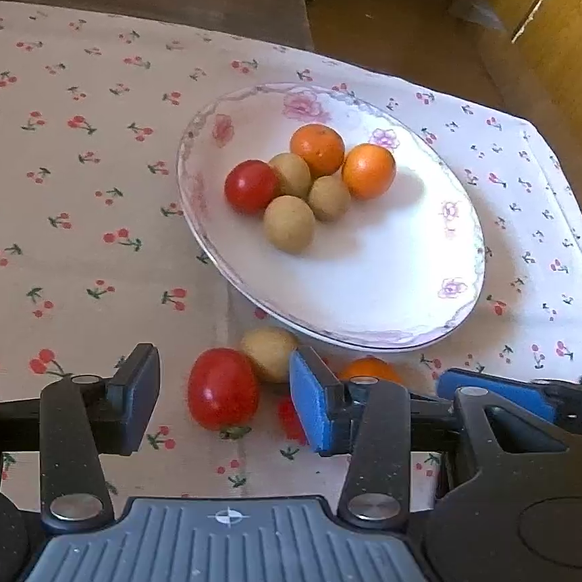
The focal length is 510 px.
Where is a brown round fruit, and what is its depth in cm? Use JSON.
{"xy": [287, 219], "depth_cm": 25.3}
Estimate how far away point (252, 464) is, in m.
0.206
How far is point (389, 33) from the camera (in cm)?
98.6
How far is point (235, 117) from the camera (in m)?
0.293
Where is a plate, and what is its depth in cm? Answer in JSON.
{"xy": [392, 276], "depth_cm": 27.7}
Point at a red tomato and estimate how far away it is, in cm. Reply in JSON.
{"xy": [223, 389], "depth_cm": 19.7}
